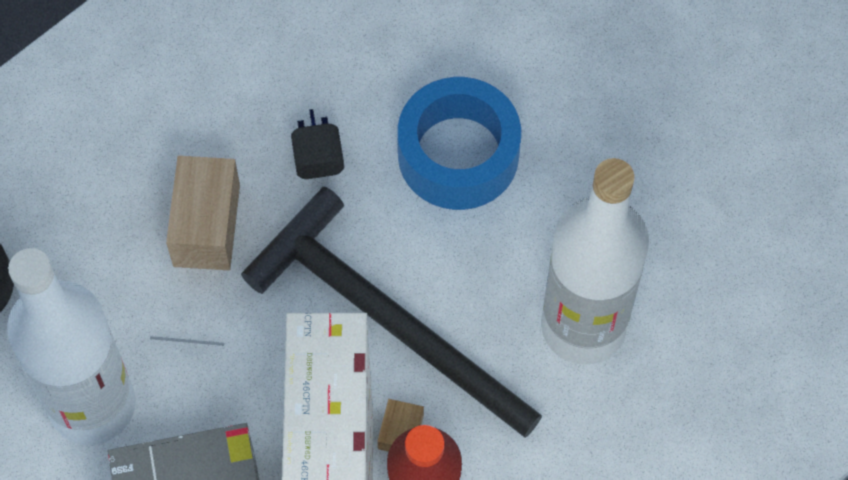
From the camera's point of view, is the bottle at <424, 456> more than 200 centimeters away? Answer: no
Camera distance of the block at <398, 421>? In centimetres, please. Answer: Its depth is about 169 centimeters.
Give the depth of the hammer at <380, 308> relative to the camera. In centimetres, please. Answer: Maybe 173 centimeters.
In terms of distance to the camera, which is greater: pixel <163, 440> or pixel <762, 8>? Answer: Probably pixel <762, 8>.
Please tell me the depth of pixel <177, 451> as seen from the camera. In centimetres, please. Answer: It's about 161 centimeters away.
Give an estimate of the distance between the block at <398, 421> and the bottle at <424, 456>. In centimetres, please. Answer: Looks like 16 centimeters.
